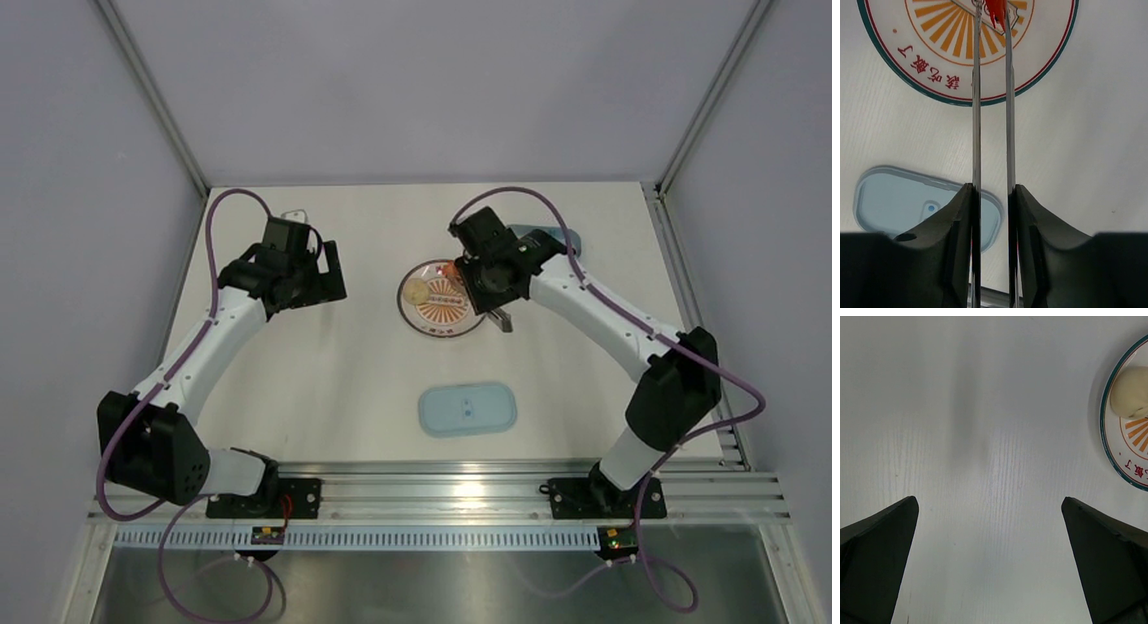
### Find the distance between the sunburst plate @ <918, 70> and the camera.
253mm

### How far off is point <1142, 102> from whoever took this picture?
289mm

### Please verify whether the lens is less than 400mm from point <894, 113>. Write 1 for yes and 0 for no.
1

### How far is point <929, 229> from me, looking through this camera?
81mm

